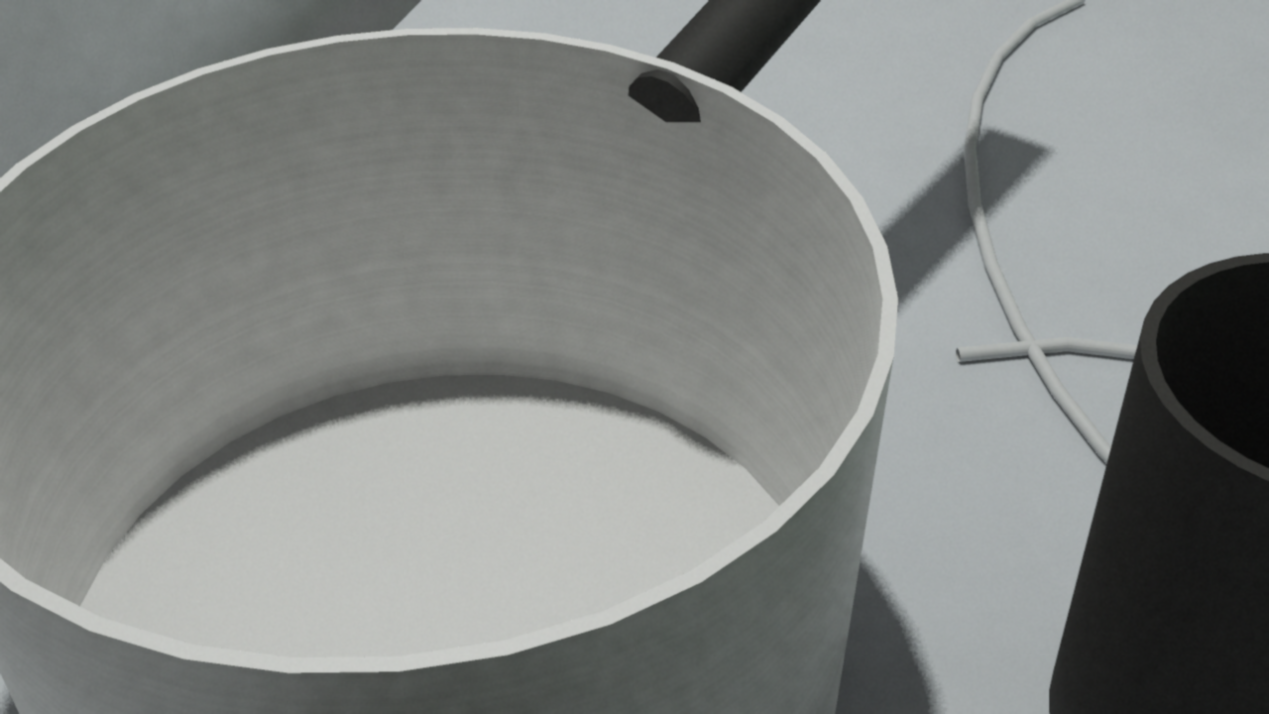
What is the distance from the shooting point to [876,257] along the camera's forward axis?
0.338 metres

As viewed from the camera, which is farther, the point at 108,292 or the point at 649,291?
the point at 649,291

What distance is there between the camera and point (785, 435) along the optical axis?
0.421 meters

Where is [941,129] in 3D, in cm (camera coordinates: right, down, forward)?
(10.8, -8.0, 57.9)

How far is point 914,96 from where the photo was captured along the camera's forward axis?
1.952 feet

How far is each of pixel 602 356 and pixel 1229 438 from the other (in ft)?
0.563

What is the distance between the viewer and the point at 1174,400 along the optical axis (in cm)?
30.8

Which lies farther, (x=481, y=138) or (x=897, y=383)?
(x=897, y=383)

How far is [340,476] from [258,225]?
72 millimetres

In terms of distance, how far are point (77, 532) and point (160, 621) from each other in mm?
30

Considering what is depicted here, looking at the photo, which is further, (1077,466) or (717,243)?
(1077,466)

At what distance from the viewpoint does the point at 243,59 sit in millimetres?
398

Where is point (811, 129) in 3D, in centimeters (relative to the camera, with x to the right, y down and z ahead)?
(6.3, -8.1, 58.0)

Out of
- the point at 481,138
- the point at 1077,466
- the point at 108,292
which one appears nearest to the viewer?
the point at 108,292

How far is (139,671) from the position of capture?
10.60 inches

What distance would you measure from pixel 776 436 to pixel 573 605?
0.224 ft

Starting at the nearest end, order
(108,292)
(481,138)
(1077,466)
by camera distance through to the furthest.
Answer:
(108,292)
(481,138)
(1077,466)

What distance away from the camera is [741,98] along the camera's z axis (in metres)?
0.383

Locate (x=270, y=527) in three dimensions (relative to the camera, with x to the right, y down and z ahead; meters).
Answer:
(-0.096, 0.045, 0.433)

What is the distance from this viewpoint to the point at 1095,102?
0.591m

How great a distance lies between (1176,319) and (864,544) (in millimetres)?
121

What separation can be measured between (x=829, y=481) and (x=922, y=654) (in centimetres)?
13.0

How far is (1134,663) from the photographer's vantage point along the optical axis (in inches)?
13.48
